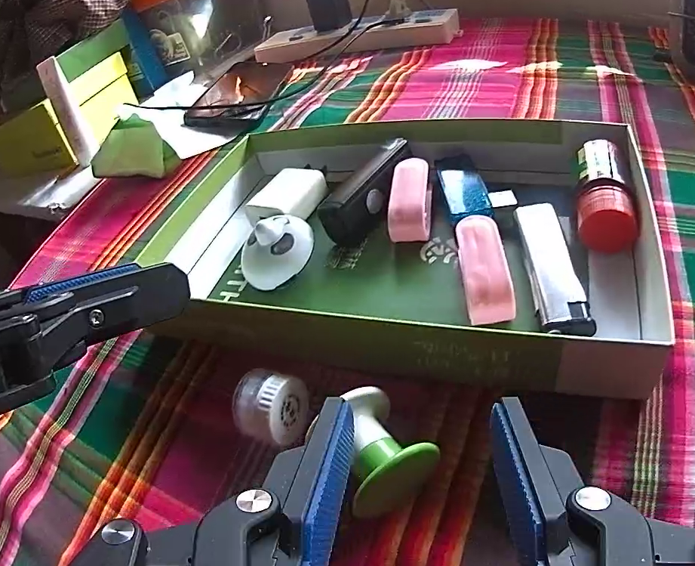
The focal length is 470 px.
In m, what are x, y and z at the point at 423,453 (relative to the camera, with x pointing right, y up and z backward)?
(0.022, -0.051, -0.132)

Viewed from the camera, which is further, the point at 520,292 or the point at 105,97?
the point at 105,97

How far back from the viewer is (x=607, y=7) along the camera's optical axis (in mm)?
450

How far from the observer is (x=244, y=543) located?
0.068 meters

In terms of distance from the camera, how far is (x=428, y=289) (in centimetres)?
20.8

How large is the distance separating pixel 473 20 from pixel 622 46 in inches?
8.19

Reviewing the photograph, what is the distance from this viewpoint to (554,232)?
0.198 metres

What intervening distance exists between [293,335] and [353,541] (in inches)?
3.19

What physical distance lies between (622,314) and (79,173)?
57.8 centimetres

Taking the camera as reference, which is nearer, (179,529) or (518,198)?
(179,529)

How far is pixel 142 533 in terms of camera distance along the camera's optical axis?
70mm

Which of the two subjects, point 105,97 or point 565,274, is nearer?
point 565,274

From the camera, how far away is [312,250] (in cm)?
24.8

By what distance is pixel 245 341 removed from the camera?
0.201 m

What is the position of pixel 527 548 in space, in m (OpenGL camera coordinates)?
(0.031, -0.048, -0.069)

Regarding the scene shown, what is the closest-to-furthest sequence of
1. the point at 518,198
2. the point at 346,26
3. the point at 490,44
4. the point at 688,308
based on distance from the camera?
the point at 688,308, the point at 518,198, the point at 490,44, the point at 346,26

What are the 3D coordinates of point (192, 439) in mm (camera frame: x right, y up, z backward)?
(-69, -67, -187)

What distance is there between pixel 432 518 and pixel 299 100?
38.8 centimetres

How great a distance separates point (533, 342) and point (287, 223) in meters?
0.140

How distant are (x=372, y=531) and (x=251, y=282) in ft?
0.456

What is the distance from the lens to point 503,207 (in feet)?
0.715

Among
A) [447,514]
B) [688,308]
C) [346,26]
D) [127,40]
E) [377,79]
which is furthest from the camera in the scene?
[127,40]

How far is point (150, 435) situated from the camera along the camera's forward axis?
0.195 metres
